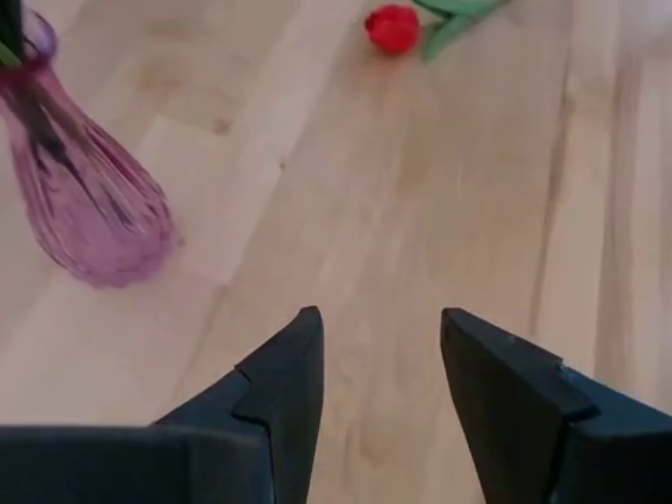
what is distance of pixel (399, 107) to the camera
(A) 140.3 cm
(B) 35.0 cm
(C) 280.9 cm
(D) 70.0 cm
B
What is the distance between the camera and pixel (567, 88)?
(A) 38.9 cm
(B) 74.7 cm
A
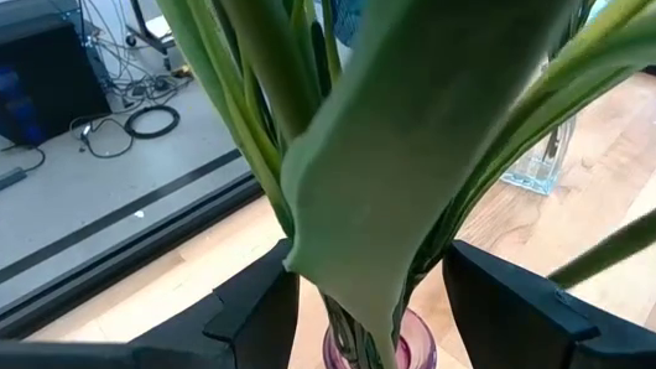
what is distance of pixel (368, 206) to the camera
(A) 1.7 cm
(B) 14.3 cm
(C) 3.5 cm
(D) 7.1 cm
D
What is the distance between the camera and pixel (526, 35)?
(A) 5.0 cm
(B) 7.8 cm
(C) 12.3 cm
A
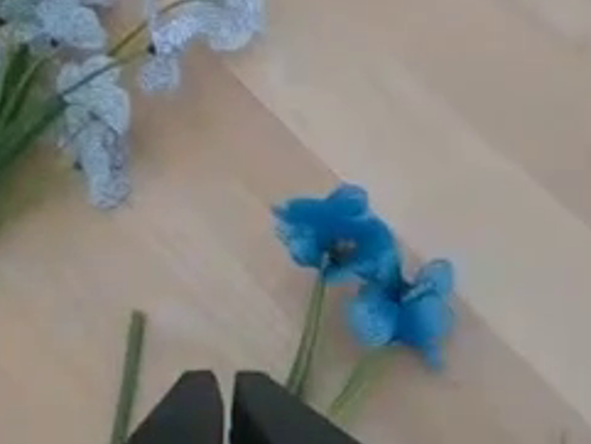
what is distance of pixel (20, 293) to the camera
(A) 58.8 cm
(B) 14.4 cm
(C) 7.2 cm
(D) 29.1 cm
D
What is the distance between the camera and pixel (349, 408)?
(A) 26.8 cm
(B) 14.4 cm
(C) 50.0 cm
A
